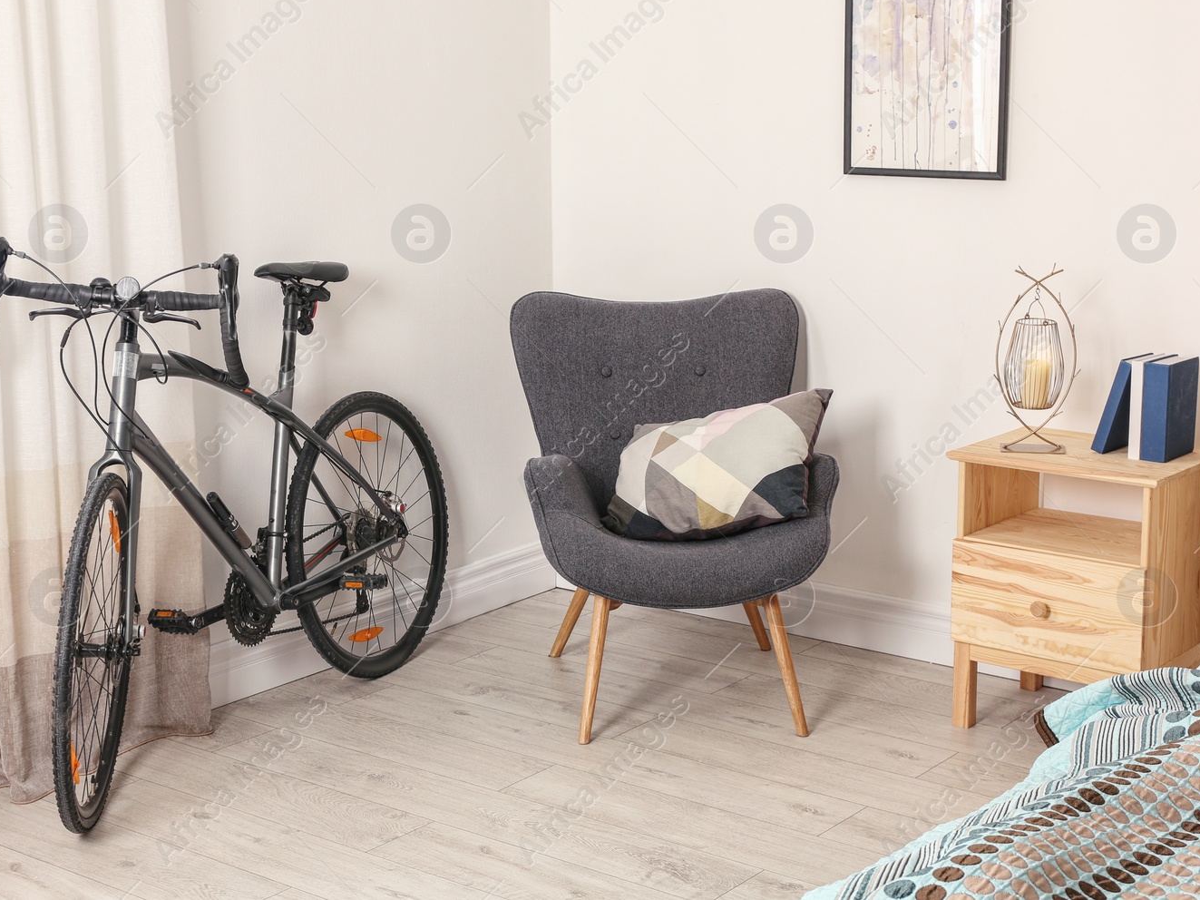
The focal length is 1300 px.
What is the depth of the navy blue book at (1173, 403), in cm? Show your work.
Edges: (1172, 357), (1166, 461)
Physical size ≈ 21.7 cm
Size in pixels = √((1172 − 1166)² + (461 − 357)²) = 104 px
Depth = focal length × physical size ÷ size in pixels = 1300 × 21.7 ÷ 104 = 271.2 cm
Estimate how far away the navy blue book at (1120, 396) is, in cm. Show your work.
Edges: (1137, 356), (1107, 452)
Physical size ≈ 21.6 cm
Size in pixels = √((1137 − 1107)² + (452 − 356)²) = 101 px
Depth = focal length × physical size ÷ size in pixels = 1300 × 21.6 ÷ 101 = 278.0 cm
